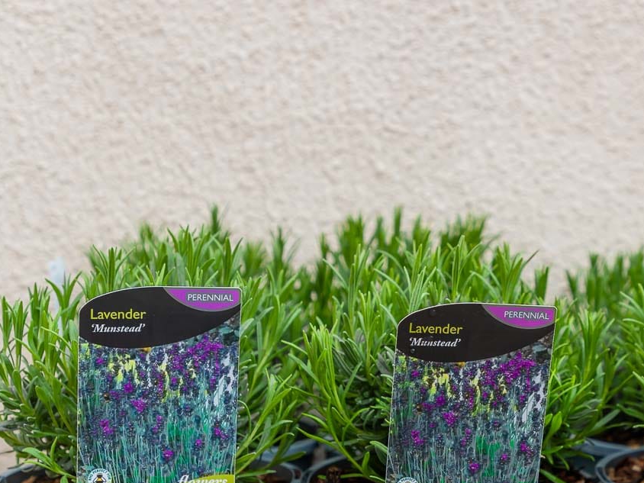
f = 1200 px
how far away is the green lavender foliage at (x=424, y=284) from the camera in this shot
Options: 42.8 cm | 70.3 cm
70.3 cm

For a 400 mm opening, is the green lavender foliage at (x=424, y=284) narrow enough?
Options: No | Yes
Yes

